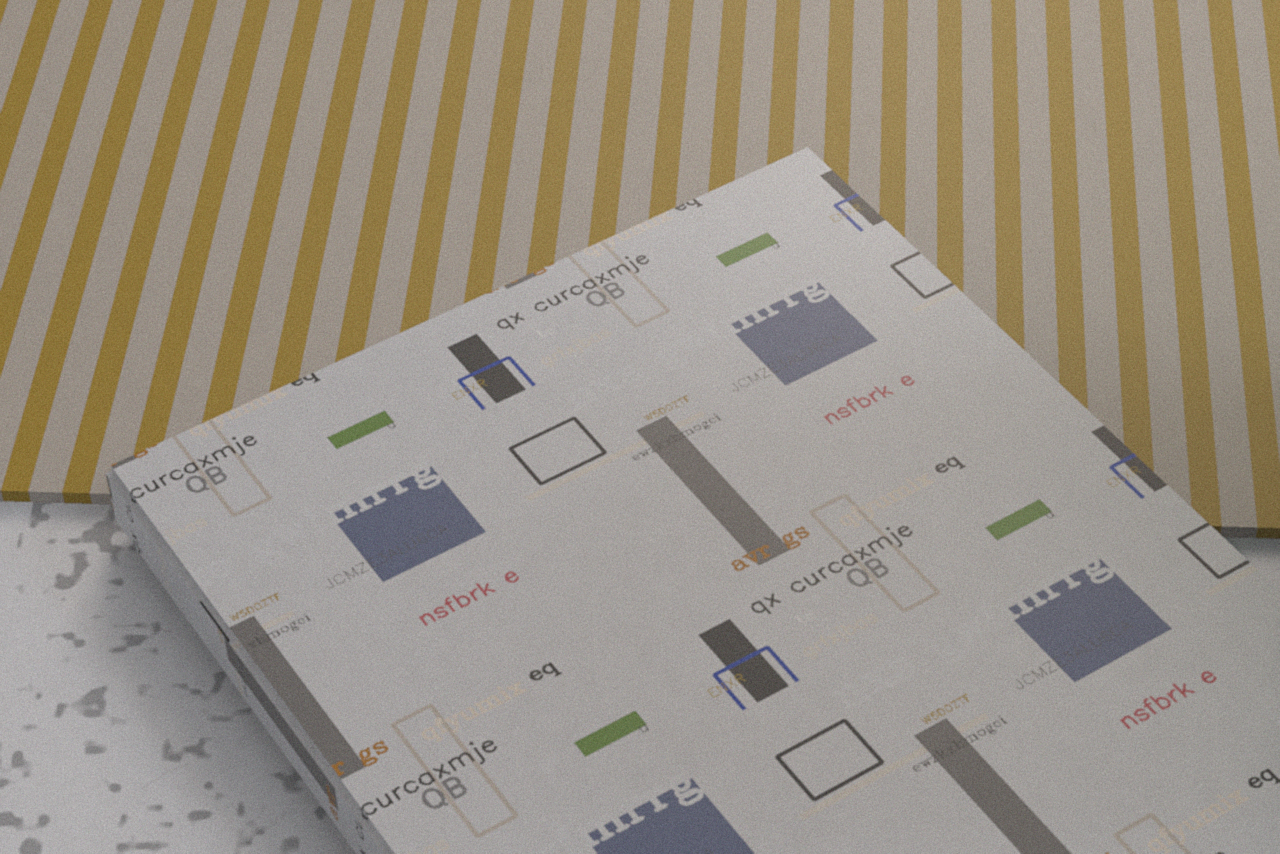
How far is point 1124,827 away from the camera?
380 millimetres

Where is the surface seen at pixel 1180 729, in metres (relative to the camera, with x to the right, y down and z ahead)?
(0.068, 0.038, 0.390)

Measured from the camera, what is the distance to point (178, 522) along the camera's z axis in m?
0.420

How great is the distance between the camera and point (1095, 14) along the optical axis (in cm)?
50.7

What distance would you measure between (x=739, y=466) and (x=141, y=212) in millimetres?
114

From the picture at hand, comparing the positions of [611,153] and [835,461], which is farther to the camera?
[611,153]

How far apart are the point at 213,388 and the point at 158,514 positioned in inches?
1.43

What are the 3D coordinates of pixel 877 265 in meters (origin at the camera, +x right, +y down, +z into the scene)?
(0.035, -0.024, 0.451)

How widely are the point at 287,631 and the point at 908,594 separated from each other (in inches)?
3.21

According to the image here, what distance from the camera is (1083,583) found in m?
0.407

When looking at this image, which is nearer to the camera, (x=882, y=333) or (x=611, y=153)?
(x=882, y=333)

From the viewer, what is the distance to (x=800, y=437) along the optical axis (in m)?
0.427

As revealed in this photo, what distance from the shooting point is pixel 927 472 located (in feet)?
1.384

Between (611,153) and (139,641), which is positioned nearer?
(139,641)

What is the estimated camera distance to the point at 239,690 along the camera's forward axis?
412 millimetres

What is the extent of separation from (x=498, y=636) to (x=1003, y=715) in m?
0.066

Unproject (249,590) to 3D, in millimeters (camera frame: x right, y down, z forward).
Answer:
(-52, 22, 411)

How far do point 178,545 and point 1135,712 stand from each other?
129 mm

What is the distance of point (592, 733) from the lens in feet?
1.287

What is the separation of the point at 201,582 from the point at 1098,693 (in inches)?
4.68

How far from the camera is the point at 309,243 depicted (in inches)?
18.66
